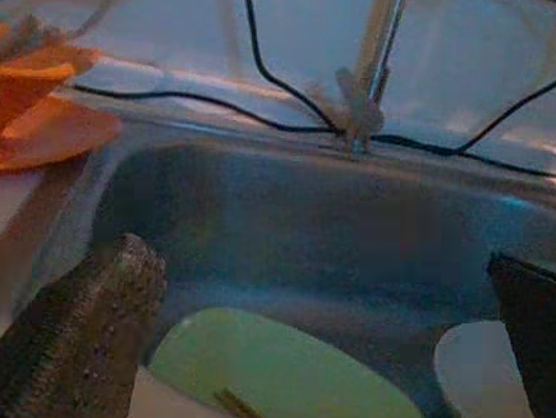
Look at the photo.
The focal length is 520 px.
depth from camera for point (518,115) Approximately 632 millimetres.
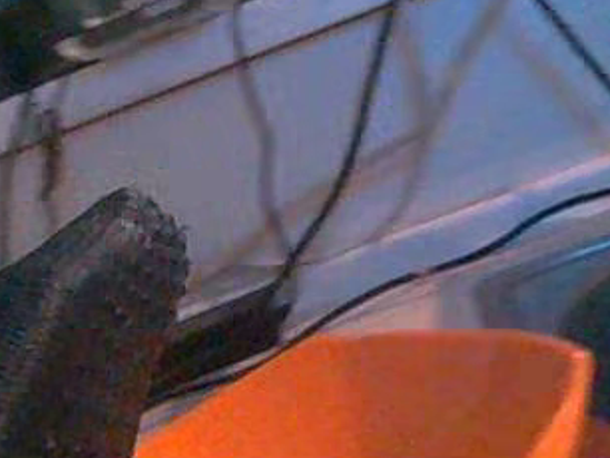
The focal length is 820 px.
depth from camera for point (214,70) Approximately 580 millimetres.
